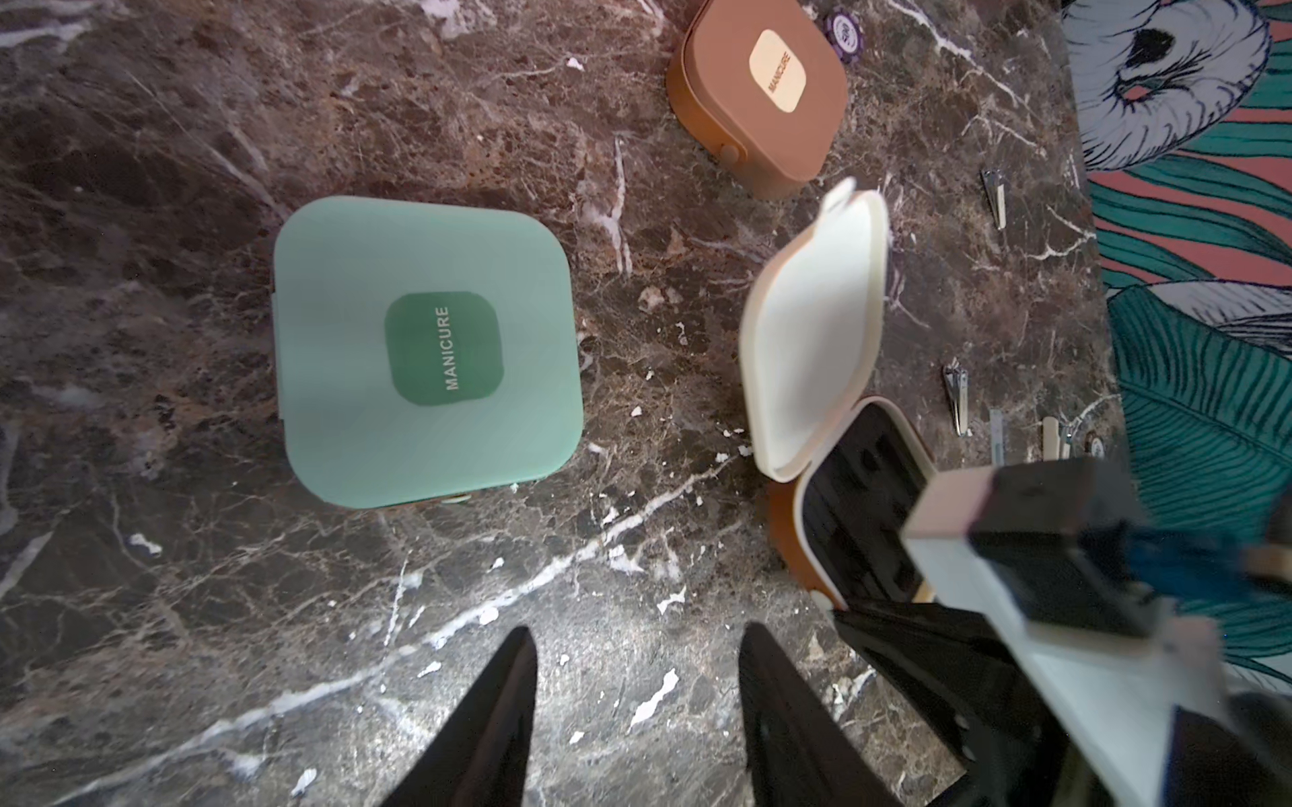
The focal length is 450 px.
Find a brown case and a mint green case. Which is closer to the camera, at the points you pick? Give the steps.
Brown case: pixel (762, 91), depth ~ 26.3 cm
Mint green case: pixel (426, 350), depth ~ 17.1 cm
Depths: 17.1 < 26.3
Closer: mint green case
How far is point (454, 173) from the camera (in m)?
0.21
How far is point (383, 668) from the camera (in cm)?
17.8
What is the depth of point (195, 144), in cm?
16.6
